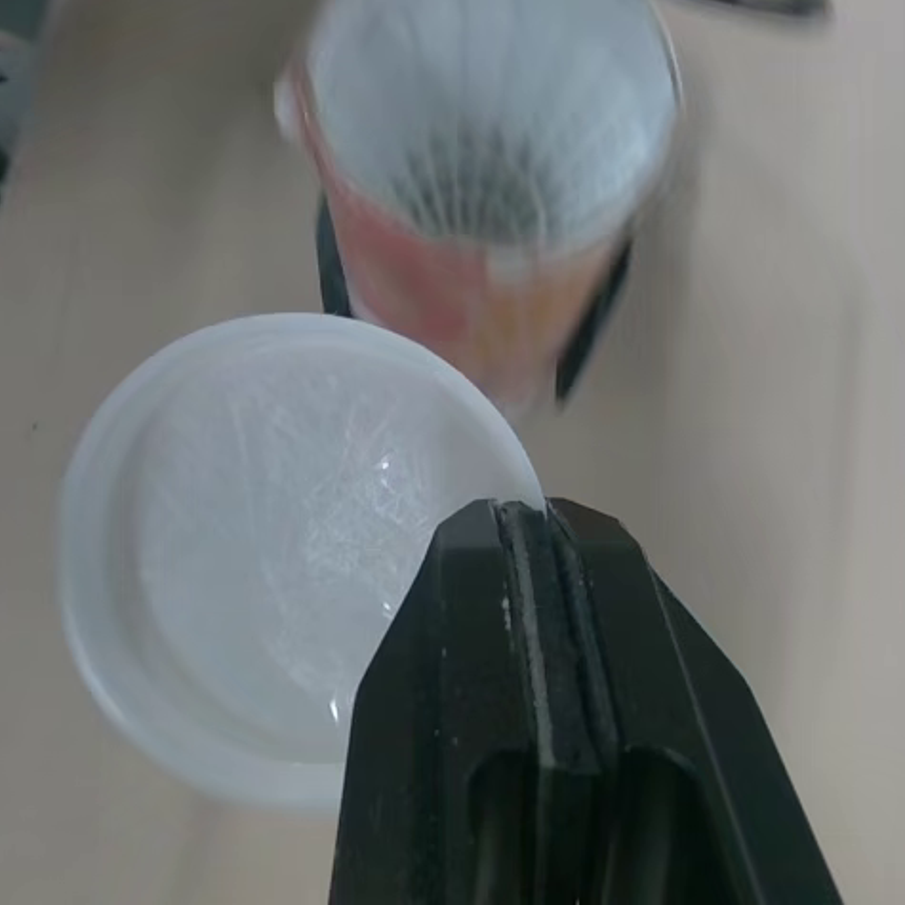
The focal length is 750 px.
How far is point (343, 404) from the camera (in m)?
0.11
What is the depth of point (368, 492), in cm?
11.2
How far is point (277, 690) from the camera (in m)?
0.11
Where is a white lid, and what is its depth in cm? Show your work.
Location: (260, 486)
Opposite edges: (129, 737), (401, 337)
Span in the image = √((401 - 129)² + (737 - 337)²) = 484 px
True span ≈ 6.8 cm
Depth = focal length · true span / span in the image = 750 · 6.8 / 484 = 10.5 cm
